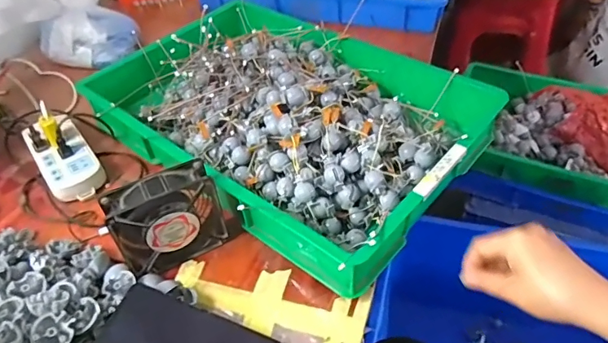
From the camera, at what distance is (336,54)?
2.543ft

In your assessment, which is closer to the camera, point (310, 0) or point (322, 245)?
point (322, 245)

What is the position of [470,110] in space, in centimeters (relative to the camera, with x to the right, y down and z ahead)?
(25.1, -9.2, 68.9)

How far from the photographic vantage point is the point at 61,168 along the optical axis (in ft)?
2.193

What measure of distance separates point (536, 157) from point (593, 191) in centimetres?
14.0

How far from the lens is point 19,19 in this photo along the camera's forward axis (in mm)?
1049

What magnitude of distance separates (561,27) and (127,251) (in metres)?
2.410

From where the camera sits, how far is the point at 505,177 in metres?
1.090

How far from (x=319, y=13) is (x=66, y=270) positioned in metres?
0.747

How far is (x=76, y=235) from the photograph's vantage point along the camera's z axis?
60.3 cm

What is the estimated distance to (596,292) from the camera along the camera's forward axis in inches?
14.39

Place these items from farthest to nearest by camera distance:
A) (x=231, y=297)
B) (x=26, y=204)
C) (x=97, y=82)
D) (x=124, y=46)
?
(x=124, y=46) > (x=97, y=82) > (x=26, y=204) > (x=231, y=297)

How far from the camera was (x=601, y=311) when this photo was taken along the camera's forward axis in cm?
35.8

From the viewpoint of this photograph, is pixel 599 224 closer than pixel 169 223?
No

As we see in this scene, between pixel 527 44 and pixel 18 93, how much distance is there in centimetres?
170.3

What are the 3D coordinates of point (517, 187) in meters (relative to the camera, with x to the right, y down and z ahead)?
(0.514, 0.039, 1.099)

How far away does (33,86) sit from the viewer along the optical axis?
0.938 m

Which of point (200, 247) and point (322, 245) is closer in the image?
point (322, 245)

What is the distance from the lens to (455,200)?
3.838ft

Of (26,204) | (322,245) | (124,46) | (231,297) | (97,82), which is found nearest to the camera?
(322,245)

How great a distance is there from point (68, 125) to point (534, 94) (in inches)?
45.44

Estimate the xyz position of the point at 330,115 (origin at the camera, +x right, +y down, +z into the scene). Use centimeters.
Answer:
(3.6, -7.6, 61.1)

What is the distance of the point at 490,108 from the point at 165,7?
86.3 centimetres
